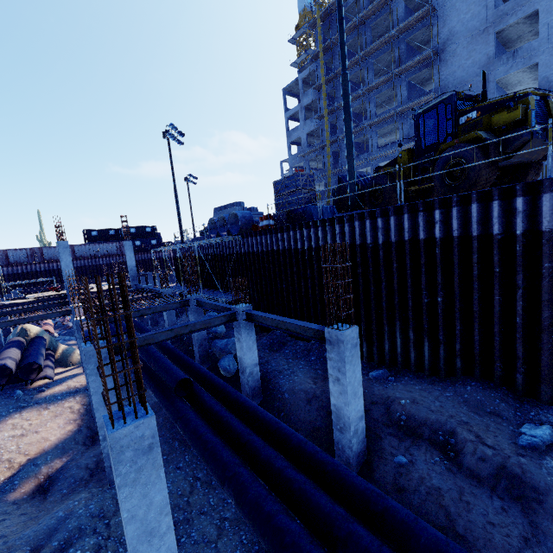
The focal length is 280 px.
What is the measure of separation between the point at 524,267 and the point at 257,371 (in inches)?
369

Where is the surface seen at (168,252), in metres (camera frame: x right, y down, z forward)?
(-20.46, -4.52, 52.59)

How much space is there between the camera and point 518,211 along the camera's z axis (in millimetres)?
7254

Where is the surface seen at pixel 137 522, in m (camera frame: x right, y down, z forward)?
(-2.00, 3.55, 3.99)

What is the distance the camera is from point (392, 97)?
1405 inches

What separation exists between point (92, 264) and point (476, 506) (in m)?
52.6

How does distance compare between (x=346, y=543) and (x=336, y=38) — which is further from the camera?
(x=336, y=38)

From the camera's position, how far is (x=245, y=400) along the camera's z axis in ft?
30.6

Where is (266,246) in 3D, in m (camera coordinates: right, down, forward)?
(-0.58, -1.75, 16.25)

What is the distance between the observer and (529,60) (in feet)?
76.3

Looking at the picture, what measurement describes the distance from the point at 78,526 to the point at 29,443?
6.35 m

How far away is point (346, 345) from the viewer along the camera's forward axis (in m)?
6.84

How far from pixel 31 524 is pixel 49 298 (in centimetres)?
2038

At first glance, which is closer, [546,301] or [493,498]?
[493,498]

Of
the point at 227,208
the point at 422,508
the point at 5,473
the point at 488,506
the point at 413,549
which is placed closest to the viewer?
the point at 413,549

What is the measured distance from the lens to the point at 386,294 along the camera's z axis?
10.6 metres

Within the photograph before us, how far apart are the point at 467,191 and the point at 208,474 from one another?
1317 centimetres

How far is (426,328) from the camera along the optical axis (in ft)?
31.5

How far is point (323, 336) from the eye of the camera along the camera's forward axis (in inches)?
303

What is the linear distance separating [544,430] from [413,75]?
3606cm

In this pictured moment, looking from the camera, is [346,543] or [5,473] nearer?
[346,543]

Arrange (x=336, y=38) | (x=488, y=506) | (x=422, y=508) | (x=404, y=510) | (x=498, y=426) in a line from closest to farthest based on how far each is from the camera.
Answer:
(x=404, y=510), (x=488, y=506), (x=422, y=508), (x=498, y=426), (x=336, y=38)

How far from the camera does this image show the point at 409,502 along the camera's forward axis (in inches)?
248
